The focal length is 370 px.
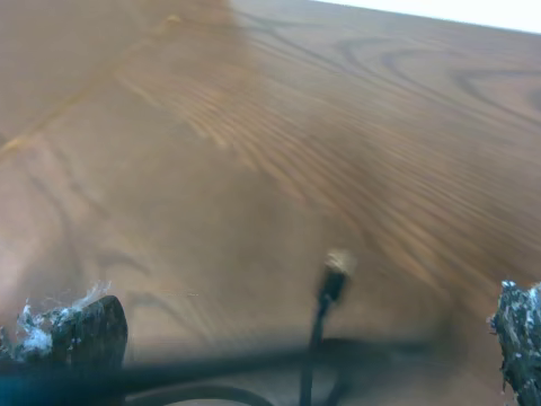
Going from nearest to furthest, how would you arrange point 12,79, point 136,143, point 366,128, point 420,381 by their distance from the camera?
point 420,381 → point 366,128 → point 136,143 → point 12,79

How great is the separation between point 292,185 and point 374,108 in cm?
14.9

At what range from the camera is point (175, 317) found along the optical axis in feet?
1.337

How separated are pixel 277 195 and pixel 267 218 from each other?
0.032 metres

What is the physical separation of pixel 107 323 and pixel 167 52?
0.831 metres

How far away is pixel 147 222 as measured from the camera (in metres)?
0.516

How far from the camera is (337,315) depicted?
333 millimetres

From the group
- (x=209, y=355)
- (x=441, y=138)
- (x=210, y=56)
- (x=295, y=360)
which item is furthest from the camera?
(x=210, y=56)

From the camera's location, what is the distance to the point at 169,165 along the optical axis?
0.571m

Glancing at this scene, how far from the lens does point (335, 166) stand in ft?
1.429

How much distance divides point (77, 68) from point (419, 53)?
731mm

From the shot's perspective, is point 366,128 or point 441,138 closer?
point 441,138

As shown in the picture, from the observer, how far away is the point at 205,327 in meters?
0.384

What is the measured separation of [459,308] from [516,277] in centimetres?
5.4

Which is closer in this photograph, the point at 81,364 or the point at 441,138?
the point at 81,364

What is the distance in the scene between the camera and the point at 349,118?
47.2 cm

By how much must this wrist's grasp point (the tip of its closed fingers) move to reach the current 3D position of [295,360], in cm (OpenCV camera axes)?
(1.5, 10.6, 23.1)

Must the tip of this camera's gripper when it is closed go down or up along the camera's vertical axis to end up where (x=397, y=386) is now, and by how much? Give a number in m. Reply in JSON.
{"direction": "down", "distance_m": 0.110}

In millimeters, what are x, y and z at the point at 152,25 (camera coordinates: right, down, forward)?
(-278, -423, 891)

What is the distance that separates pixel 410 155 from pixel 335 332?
0.211 m

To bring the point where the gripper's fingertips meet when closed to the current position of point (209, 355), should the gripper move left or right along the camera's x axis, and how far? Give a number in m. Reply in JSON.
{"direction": "left", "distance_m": 0.067}

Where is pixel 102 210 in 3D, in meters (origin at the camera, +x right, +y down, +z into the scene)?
(-0.253, 0.011, 0.576)

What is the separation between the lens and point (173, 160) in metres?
0.575

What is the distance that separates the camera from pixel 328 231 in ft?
1.269

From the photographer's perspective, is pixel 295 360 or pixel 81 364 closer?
pixel 81 364

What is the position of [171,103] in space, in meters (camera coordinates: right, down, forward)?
(-0.177, -0.181, 0.678)

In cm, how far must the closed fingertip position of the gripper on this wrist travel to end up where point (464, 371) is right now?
24.1
